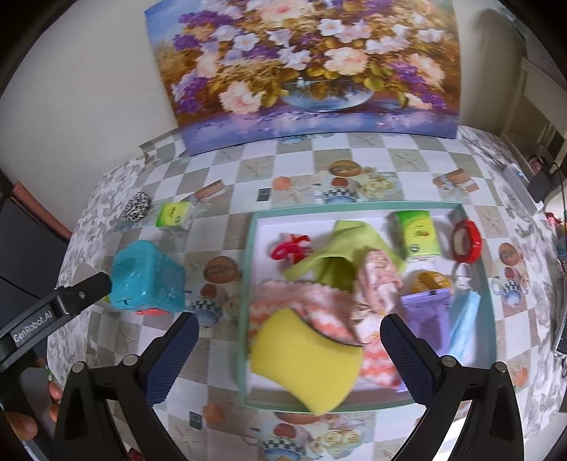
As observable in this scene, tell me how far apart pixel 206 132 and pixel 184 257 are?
0.884 ft

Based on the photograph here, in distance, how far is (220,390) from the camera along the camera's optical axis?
216mm

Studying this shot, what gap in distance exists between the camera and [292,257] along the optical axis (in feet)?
0.81

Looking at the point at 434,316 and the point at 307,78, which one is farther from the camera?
the point at 307,78

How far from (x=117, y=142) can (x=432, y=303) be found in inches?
33.27

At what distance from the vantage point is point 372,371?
6.69 inches

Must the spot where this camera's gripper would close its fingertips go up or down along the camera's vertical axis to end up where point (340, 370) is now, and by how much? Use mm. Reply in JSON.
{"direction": "down", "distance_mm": 64}

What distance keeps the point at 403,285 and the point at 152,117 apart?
0.68 m

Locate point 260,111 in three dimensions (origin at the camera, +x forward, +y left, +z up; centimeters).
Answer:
(35.1, 5.1, 26.1)

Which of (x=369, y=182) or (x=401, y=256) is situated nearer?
(x=401, y=256)

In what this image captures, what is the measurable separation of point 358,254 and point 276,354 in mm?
125

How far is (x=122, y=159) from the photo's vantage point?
21.02 inches

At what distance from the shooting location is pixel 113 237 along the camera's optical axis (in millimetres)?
379

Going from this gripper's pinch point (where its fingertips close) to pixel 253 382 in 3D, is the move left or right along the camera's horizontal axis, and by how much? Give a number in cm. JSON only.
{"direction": "left", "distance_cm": 3.9}

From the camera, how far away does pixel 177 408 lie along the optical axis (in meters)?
0.21

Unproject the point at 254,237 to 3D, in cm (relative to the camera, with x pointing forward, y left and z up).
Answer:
(27.2, 4.1, 1.5)

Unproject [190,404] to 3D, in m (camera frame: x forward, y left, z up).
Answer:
(0.210, 0.126, -0.201)

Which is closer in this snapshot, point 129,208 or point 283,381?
point 283,381

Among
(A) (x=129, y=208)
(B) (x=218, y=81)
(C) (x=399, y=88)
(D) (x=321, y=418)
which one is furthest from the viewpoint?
(A) (x=129, y=208)

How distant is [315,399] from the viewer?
156 millimetres

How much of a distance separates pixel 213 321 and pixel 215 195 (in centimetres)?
20.9

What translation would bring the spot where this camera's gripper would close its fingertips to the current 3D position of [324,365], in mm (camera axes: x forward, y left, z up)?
(35, -30, -61)

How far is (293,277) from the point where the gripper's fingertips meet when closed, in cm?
10.7

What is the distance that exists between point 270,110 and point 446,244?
0.37m

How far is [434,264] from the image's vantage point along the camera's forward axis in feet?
0.76

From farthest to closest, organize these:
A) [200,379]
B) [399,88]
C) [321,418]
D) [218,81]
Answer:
1. [218,81]
2. [399,88]
3. [200,379]
4. [321,418]

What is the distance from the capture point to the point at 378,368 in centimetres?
17.1
